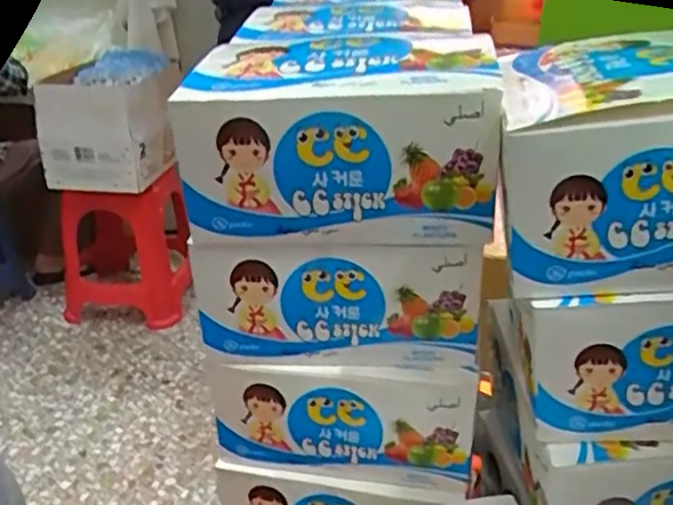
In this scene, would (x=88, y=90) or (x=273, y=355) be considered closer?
(x=273, y=355)

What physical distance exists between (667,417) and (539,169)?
122 millimetres

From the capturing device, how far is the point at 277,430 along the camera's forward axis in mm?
364

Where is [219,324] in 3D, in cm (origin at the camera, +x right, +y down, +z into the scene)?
(-6.0, 3.6, 33.9)

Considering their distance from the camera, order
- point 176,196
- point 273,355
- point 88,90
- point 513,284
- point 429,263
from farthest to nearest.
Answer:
point 176,196, point 88,90, point 273,355, point 429,263, point 513,284

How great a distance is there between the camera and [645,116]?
24.0 cm

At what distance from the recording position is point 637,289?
264 millimetres

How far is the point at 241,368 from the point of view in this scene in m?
0.353

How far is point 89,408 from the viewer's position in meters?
1.682

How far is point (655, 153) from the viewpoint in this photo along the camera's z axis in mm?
239

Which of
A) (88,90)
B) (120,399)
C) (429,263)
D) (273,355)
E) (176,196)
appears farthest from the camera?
(176,196)

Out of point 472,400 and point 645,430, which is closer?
point 645,430

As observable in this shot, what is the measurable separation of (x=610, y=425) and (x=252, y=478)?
0.199 m

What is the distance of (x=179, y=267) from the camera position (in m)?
2.135

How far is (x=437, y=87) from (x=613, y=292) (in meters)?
0.110

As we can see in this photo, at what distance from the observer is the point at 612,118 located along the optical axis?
0.792 ft

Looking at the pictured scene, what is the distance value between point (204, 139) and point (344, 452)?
7.17 inches

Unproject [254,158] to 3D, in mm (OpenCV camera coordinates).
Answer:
(-36, -41, 294)

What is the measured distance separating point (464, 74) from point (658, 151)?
0.090 metres

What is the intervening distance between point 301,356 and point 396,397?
53 millimetres

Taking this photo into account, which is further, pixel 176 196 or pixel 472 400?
pixel 176 196

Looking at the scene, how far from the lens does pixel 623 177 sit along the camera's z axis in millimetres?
250

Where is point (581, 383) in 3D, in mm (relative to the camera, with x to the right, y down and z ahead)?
(103, 55, 282)
